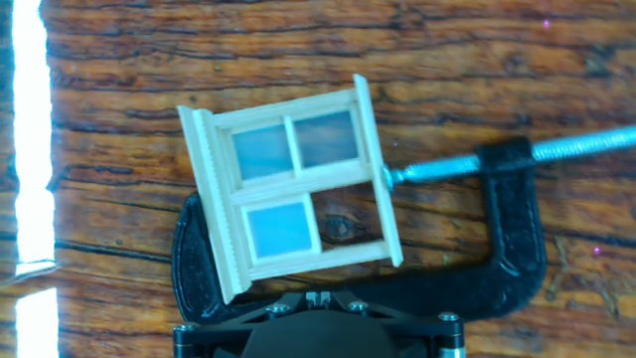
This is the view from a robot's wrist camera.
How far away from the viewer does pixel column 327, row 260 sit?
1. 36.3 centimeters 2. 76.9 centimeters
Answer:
1
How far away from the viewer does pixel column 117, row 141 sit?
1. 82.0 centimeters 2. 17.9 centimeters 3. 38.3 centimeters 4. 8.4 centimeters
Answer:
3
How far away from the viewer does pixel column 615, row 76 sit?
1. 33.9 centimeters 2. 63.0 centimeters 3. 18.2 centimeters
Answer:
1
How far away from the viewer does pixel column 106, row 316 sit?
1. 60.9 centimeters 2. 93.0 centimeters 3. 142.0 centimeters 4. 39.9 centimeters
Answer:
4
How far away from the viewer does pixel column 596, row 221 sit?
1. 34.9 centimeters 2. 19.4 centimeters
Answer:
1
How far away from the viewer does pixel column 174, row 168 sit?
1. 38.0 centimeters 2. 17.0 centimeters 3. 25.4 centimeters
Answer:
1
